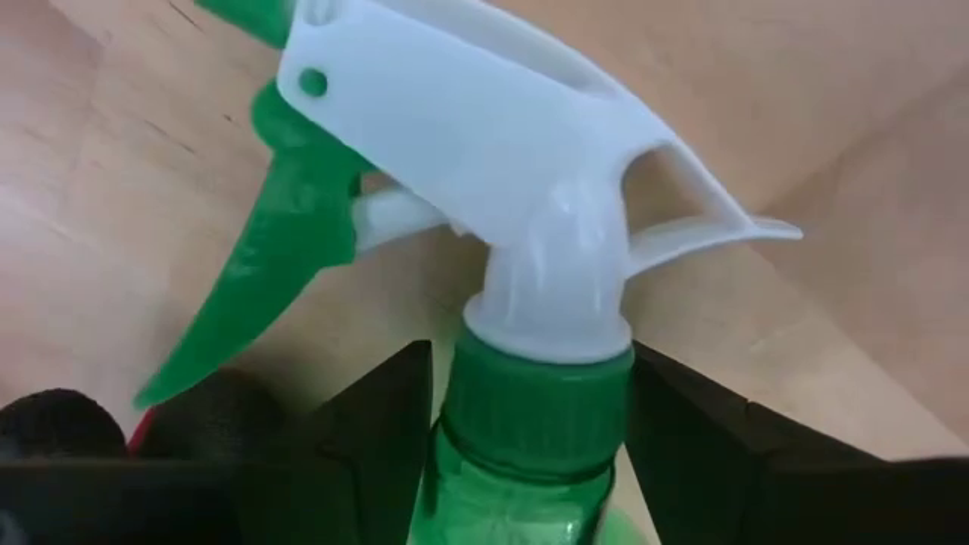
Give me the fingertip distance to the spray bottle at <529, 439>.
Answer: About 36mm from the spray bottle at <529, 439>.
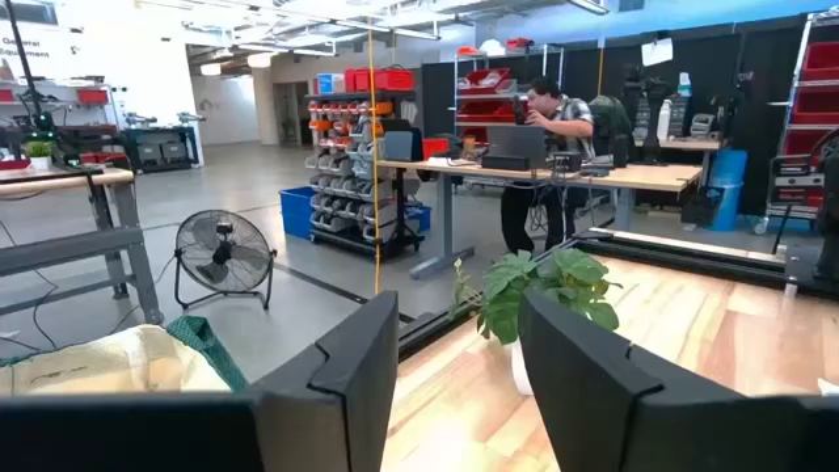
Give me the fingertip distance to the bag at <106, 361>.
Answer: About 200mm from the bag at <106, 361>.
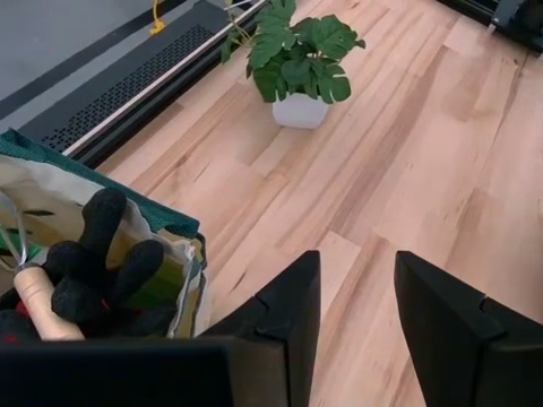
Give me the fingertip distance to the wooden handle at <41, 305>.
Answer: About 205mm from the wooden handle at <41, 305>.
